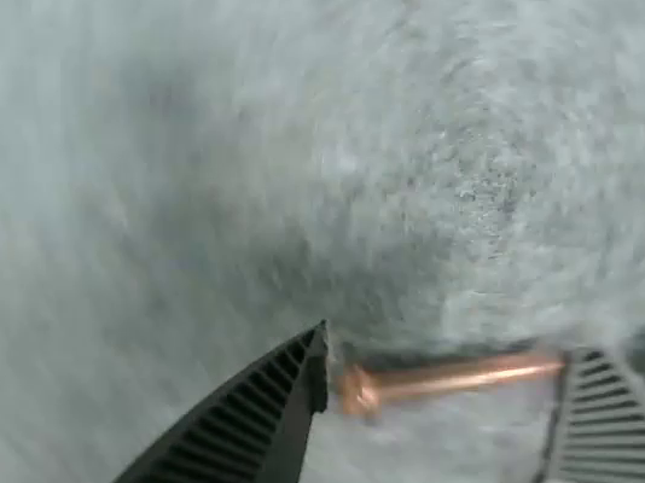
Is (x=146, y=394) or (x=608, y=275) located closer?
(x=608, y=275)

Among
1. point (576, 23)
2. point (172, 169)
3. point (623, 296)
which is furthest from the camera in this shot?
point (172, 169)

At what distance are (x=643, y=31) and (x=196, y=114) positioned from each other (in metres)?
0.159

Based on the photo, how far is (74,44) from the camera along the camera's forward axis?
23.9cm

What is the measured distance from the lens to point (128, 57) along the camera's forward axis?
0.229 meters

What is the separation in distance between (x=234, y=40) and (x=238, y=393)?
0.509 feet

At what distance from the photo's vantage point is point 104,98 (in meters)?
0.227

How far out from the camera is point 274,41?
21.3cm

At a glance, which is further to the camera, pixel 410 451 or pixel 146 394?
pixel 146 394

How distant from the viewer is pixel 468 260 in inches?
6.89

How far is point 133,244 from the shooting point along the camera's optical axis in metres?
0.206

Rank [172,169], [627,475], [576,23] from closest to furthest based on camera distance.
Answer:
[627,475], [576,23], [172,169]

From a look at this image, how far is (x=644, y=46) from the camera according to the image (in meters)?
0.176

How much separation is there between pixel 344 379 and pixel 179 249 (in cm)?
7.8

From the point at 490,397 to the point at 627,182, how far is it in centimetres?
7.9

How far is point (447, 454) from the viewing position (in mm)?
164

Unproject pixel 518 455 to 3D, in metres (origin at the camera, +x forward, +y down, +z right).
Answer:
(0.159, 0.064, 0.059)

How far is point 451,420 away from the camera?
0.165 m

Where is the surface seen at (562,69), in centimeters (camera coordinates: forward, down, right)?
(18.1, -5.7, 8.0)

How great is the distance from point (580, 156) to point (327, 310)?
0.315 feet

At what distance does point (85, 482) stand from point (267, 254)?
0.327ft

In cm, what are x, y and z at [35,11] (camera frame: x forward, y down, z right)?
(25.0, -10.2, -12.7)

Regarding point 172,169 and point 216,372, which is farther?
point 172,169
